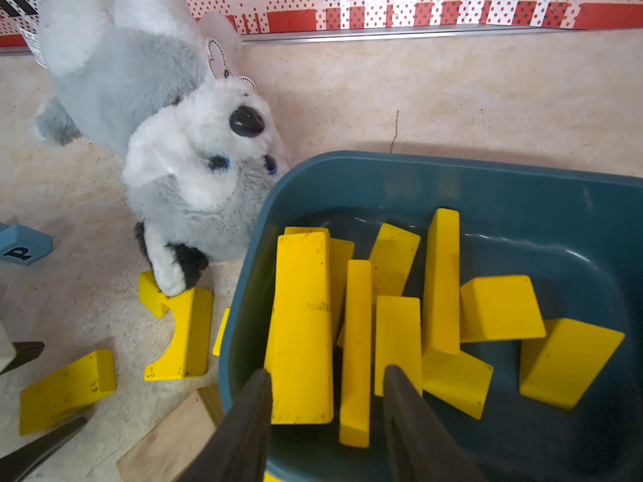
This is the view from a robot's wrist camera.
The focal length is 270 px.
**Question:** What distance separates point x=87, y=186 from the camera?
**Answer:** Its depth is about 28.7 centimetres.

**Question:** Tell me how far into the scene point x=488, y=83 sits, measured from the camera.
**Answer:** Depth: 26.0 centimetres.

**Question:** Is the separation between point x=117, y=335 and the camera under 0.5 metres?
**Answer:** Yes

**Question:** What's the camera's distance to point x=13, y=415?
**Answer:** I'd estimate 21.4 centimetres.

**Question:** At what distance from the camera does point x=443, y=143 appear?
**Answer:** The camera is 24.3 centimetres from point x=443, y=143.

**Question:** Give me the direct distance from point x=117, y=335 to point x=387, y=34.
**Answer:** Roughly 40.9 centimetres in a straight line.

